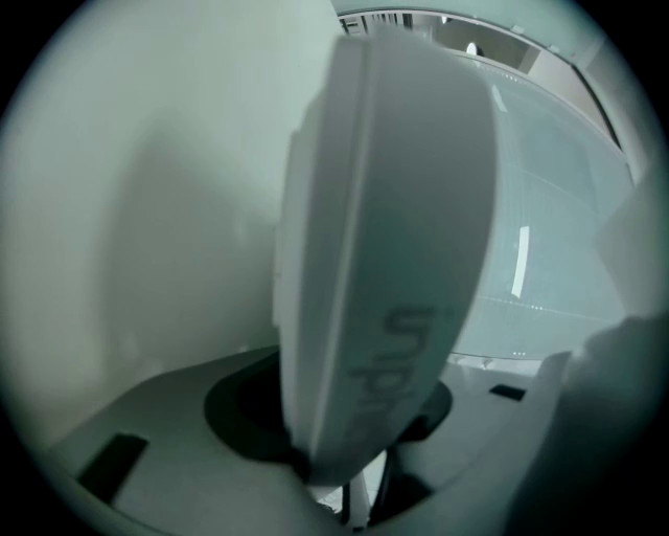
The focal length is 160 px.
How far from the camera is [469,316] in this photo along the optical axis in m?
0.312

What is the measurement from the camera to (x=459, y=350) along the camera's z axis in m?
0.318

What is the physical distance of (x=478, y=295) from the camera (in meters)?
0.303

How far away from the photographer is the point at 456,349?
319 millimetres

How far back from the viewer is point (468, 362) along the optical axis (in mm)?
288
